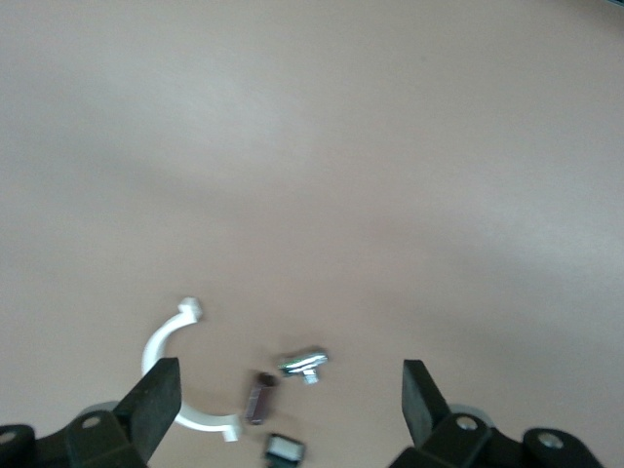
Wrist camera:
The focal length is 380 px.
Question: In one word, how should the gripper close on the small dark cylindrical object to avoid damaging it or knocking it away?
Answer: Gently

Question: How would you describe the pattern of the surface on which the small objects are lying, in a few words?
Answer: Plain, with no distinct pattern

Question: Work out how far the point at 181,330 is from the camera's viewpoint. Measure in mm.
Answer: 504

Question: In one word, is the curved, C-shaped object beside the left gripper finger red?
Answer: White

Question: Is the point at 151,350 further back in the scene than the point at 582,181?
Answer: Yes

